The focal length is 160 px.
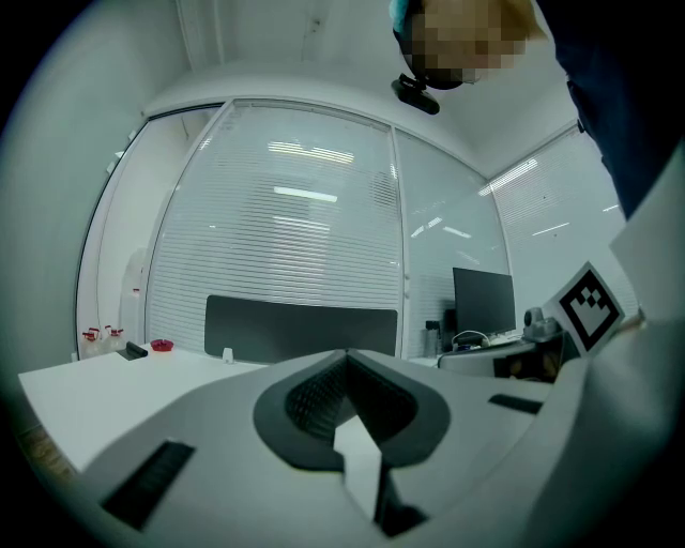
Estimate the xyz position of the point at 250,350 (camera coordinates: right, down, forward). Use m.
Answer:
(-0.361, 0.297, 0.535)

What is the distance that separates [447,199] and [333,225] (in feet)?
3.059

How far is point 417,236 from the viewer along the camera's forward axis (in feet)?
2.867

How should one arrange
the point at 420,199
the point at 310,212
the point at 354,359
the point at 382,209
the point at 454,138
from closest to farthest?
the point at 354,359, the point at 310,212, the point at 382,209, the point at 420,199, the point at 454,138

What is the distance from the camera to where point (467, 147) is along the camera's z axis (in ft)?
4.548

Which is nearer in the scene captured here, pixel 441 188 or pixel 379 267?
pixel 379 267

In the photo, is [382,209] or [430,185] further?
[430,185]

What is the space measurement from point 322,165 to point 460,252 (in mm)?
1039

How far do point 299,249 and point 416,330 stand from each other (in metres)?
0.700

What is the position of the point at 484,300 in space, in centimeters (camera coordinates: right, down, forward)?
(77.9, 14.9, 73.1)

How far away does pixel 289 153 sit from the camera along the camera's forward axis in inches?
29.88

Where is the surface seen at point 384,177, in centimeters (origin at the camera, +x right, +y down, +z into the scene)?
(24.6, -59.8, 89.6)

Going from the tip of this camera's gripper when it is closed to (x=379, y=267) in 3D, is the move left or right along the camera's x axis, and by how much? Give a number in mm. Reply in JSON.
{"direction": "right", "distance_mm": 160}

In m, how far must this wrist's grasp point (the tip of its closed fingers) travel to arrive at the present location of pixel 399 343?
0.723

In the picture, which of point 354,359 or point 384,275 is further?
point 384,275

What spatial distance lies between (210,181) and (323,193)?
605 millimetres

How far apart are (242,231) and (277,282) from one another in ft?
0.923

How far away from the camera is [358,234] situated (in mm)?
773

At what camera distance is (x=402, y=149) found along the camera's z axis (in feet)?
3.306

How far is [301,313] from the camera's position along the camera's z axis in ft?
1.994

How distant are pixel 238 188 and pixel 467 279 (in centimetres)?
125.5

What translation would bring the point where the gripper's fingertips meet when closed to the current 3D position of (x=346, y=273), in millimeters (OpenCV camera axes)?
(-2, -54, 613)

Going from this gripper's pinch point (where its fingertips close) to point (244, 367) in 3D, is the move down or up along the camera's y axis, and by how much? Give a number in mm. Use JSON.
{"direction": "down", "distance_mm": 293}

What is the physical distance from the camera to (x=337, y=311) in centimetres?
64.4

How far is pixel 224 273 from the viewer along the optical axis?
22.96 inches

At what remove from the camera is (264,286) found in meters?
0.622

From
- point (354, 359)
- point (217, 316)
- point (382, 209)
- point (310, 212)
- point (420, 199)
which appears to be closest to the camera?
point (354, 359)
